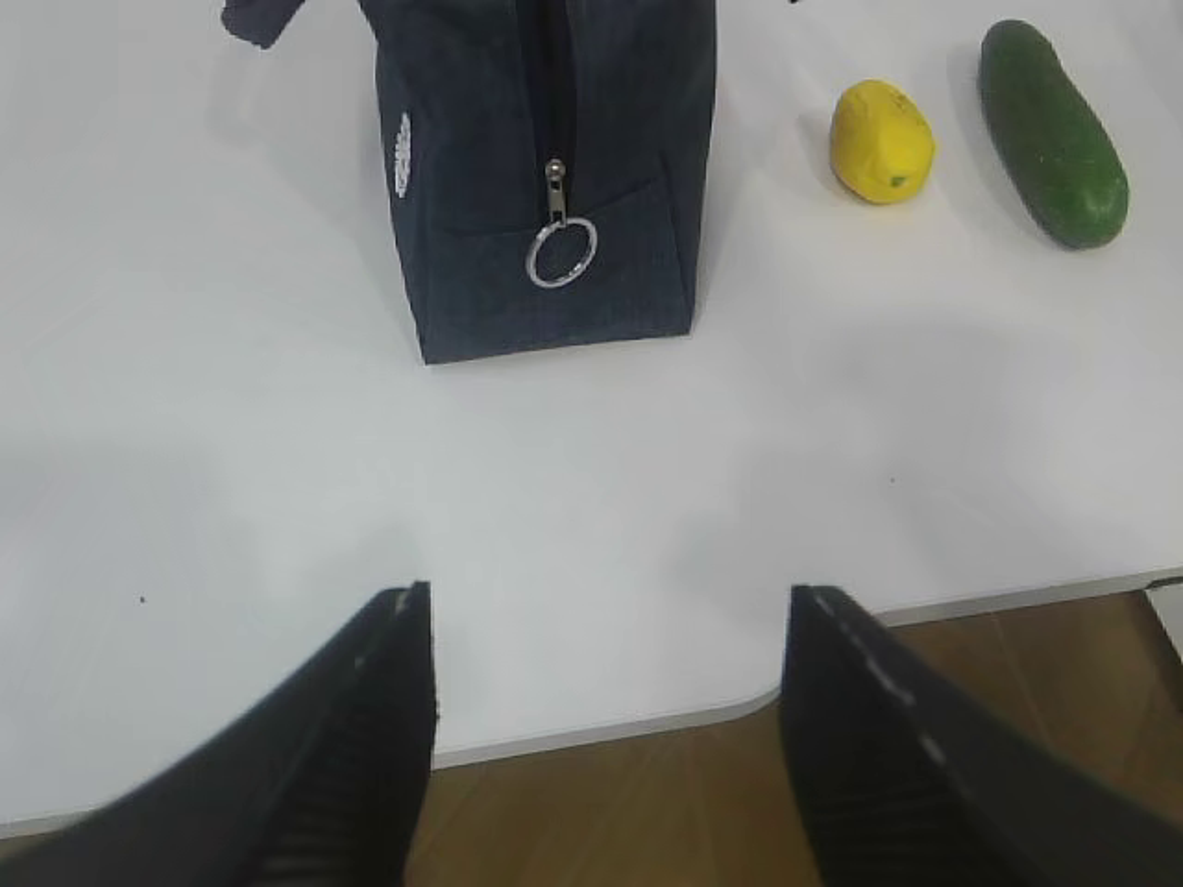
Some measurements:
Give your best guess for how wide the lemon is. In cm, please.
approx. 5.3 cm

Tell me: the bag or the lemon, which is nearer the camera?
the bag

